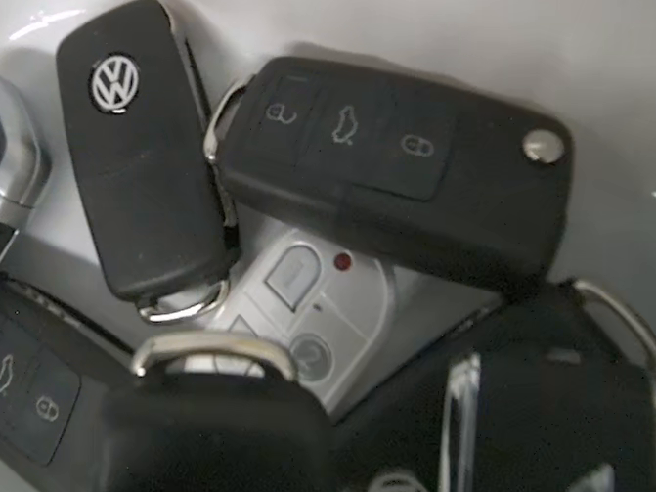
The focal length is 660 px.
How far away does the spot at 516,168 sit from the point where this was shot? Answer in a sentence. The depth of the spot at 516,168 is 5.0 inches.
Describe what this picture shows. Several black car key fobs, at least one with a Volkswagen logo, lie piled with a silver remote on a pale, glossy surface.
What's the distance to the black car key at pixel 202,468 from the camera position? Answer in a sentence. The black car key at pixel 202,468 lies at roughly 3.4 inches from the camera.
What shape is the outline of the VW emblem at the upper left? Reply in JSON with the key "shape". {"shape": "circle"}
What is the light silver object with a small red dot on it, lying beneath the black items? It is a silver remote control fob with buttons.
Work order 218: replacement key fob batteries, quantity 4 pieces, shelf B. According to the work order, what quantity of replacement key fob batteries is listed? The work order lists 4 pieces.
